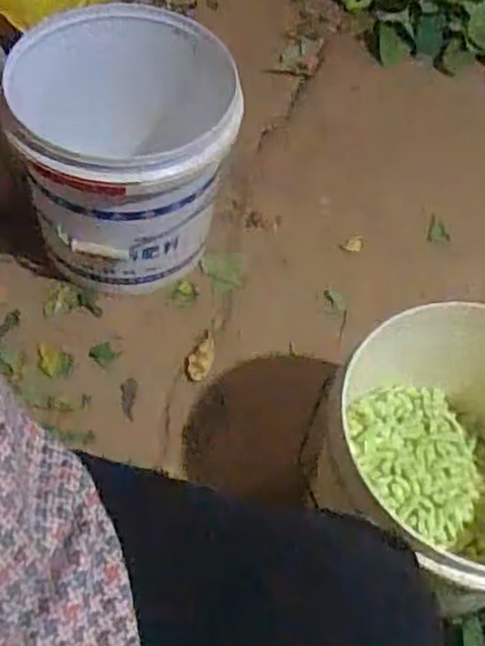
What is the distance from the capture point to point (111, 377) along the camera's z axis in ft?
2.769

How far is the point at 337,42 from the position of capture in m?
1.200

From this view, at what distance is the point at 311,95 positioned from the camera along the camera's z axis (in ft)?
3.915

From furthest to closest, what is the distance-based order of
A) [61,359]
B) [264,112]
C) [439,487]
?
[264,112] > [61,359] > [439,487]

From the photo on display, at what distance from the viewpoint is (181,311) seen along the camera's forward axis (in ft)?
2.981

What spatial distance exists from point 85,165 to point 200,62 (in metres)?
0.244

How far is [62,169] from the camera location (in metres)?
0.705

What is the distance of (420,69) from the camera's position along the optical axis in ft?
3.984

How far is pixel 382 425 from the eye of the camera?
0.727m

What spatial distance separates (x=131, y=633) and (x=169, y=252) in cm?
56.6

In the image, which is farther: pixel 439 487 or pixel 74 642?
pixel 439 487

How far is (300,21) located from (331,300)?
57.3 cm

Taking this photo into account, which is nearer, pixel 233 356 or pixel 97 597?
pixel 97 597

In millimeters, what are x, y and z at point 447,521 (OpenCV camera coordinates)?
(193, 188, 693)

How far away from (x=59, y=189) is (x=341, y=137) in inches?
25.05

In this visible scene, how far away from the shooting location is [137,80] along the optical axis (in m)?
0.859

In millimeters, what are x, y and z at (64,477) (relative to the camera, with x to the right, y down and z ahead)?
(-86, 75, 343)

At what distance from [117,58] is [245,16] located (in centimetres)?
47.9

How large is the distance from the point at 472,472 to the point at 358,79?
0.734 meters

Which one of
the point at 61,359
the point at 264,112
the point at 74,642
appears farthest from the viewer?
the point at 264,112

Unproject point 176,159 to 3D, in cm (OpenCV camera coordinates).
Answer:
(-6.6, -16.2, 70.9)

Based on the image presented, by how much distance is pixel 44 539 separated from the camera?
314mm

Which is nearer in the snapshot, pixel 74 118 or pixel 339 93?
pixel 74 118
